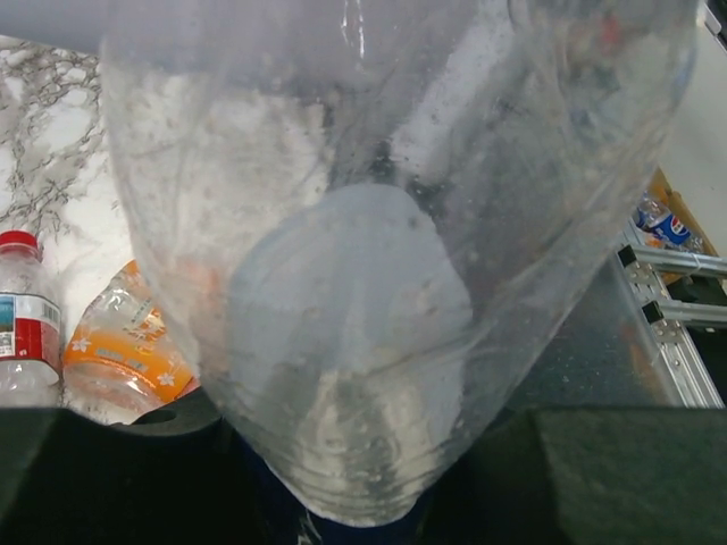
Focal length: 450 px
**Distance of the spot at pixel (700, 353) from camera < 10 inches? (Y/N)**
N

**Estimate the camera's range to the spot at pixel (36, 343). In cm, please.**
36.3 centimeters

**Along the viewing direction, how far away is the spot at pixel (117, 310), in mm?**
403 millimeters

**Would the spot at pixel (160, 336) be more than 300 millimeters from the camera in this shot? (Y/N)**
Y

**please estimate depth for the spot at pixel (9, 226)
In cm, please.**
45.6 centimeters

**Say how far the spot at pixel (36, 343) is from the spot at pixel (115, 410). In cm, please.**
8.5 centimeters

